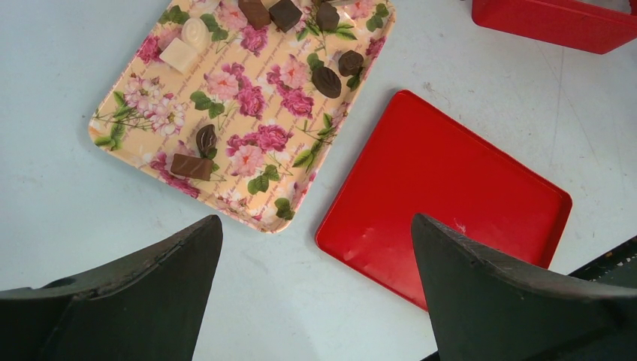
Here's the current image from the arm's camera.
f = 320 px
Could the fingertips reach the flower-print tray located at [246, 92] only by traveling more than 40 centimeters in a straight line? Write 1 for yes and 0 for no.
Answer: 0
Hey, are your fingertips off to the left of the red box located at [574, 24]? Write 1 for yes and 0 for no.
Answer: 1
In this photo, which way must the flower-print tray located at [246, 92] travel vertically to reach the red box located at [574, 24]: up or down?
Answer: up
